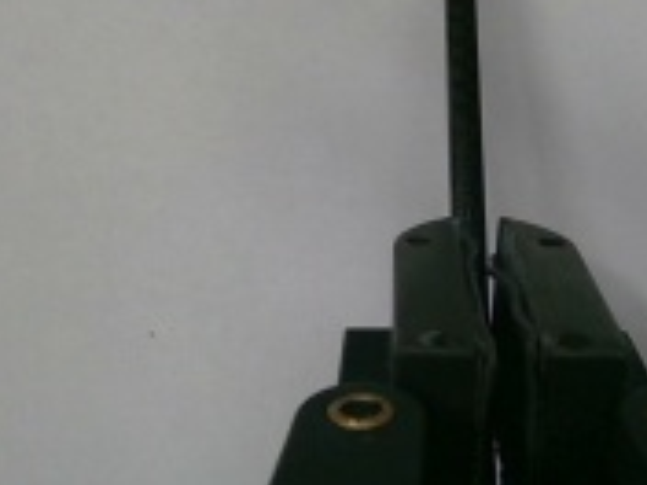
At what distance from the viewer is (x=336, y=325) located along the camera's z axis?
5.41 inches

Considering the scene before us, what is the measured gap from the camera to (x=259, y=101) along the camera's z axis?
16.1 cm

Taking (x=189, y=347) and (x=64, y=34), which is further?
(x=64, y=34)

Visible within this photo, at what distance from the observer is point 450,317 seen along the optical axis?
79mm

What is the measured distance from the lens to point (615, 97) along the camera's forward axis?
0.468ft

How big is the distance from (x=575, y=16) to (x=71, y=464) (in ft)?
0.40

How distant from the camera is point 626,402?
0.226 feet

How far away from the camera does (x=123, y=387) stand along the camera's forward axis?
0.14 meters

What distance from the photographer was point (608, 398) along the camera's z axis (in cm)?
7.0

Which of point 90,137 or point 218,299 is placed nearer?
point 218,299

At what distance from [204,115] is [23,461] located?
0.07m

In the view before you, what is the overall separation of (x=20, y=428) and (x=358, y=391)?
9.1 cm

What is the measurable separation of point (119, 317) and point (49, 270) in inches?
0.74

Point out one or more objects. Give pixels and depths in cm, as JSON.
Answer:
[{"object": "thin black chopstick", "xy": [461, 5], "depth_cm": 15.4}]

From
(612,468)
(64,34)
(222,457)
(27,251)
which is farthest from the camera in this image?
(64,34)

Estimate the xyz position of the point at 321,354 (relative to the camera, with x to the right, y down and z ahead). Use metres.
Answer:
(0.000, 0.019, 0.136)

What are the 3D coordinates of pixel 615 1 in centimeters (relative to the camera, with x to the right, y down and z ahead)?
(5.7, -4.7, 15.1)

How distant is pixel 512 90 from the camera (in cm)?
14.8
